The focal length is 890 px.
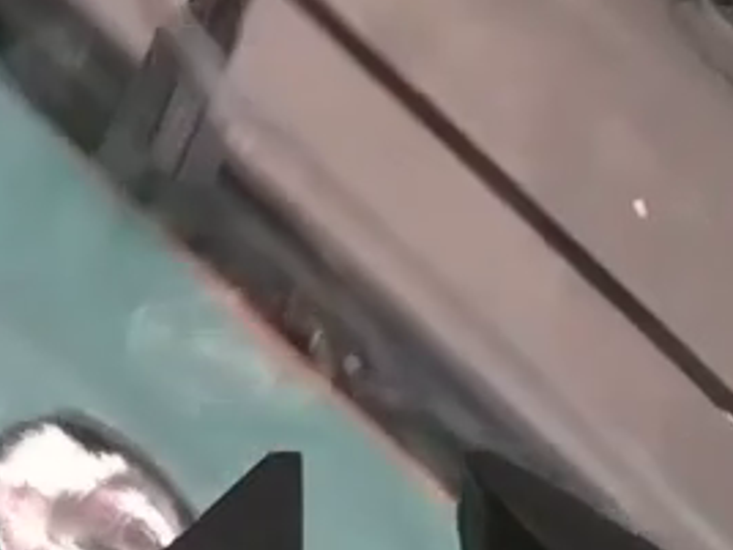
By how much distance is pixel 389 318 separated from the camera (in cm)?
22.5

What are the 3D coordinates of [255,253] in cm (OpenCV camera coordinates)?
(-2.7, -0.5, 21.4)

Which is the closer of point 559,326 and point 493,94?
point 559,326

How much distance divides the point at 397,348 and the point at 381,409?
0.63 inches

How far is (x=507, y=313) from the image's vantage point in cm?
159.9

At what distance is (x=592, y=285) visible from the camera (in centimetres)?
176.5

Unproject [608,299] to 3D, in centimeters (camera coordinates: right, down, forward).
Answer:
(46.8, 5.1, 177.3)

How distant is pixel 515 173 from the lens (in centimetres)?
179.2

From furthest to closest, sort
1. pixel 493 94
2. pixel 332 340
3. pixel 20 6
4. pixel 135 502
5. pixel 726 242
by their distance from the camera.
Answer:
pixel 726 242, pixel 493 94, pixel 332 340, pixel 20 6, pixel 135 502

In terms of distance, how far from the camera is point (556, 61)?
2.065 m

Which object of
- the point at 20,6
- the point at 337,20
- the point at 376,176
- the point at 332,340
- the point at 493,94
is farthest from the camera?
the point at 493,94

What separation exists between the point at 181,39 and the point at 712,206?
6.894 ft

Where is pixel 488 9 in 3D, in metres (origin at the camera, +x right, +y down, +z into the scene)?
(0.261, -0.579, 2.010)

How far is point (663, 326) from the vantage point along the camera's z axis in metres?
1.822

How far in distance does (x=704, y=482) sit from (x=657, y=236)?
547 mm

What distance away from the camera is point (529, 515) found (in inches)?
3.37

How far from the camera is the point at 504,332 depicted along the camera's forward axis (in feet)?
5.159

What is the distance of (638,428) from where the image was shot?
1.647 meters

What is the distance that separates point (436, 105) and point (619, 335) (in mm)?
567

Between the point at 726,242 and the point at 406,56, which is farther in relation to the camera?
the point at 726,242

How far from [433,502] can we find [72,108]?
0.420 feet

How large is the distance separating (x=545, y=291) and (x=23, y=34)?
1.542m

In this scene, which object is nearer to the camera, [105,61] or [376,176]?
[105,61]
